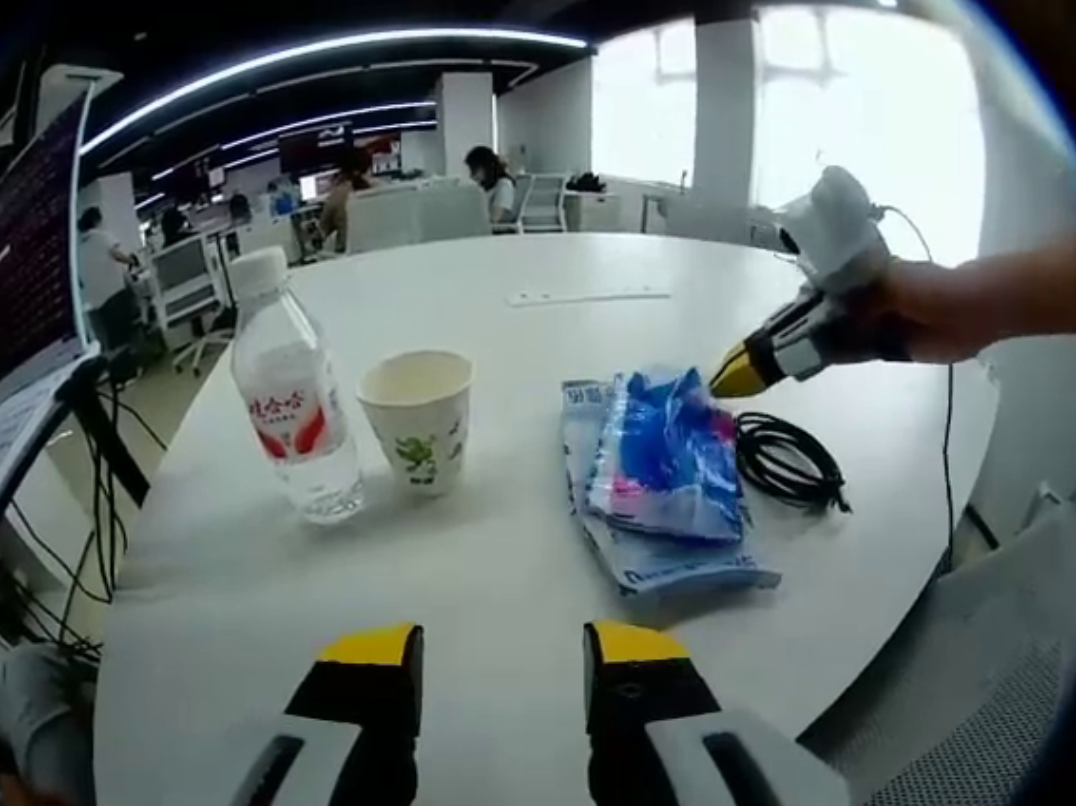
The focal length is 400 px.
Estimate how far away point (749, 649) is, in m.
0.17
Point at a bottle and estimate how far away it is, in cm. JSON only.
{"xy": [278, 354], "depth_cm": 17.8}
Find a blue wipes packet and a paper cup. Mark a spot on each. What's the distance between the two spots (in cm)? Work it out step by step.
Blue wipes packet: pixel (664, 478), depth ≈ 24.4 cm
Paper cup: pixel (430, 440), depth ≈ 23.8 cm
Gap in the image plane ≈ 14.9 cm
Depth gap = 24.4 - 23.8 = 0.6 cm
Total distance = √(gap in the image plane² + depth gap²) = √(14.9² + 0.6²) = 14.9 cm
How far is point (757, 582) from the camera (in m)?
0.19
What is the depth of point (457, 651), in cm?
18.8
